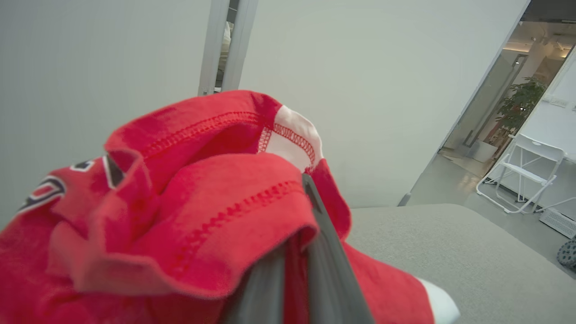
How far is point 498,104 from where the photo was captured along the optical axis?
11.940 ft

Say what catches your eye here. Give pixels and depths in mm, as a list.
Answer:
- white folding chair [527, 176]: 2051 mm

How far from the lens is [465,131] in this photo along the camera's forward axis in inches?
146.99

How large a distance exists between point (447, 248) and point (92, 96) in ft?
2.67

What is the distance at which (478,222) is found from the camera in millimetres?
680

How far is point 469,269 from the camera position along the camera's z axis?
44.6 cm

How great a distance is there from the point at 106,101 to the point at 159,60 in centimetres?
13.1

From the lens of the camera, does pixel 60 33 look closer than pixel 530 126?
Yes

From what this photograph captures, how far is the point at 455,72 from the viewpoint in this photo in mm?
744

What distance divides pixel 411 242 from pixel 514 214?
2.64 m

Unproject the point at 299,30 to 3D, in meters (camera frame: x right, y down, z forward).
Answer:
(0.026, -0.295, 0.497)

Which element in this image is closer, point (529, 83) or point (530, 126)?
point (530, 126)

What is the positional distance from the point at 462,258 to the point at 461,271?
5.4 centimetres

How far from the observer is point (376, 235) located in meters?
0.48

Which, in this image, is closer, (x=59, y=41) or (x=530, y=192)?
(x=59, y=41)

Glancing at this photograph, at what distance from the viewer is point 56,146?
1.386 ft

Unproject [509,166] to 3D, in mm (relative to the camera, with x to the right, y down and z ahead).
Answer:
(2185, 55, 2108)

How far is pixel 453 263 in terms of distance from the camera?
45.4 centimetres
